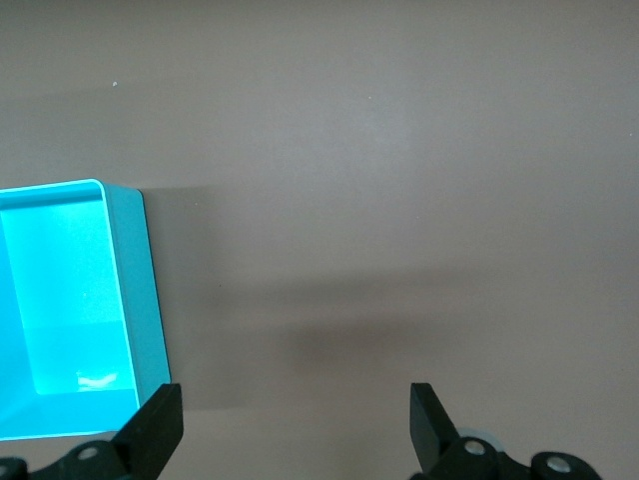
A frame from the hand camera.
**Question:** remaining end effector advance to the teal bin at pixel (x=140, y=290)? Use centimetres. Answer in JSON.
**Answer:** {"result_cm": 34.6}

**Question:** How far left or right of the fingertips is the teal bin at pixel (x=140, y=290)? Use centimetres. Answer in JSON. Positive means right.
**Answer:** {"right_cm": -23.3}

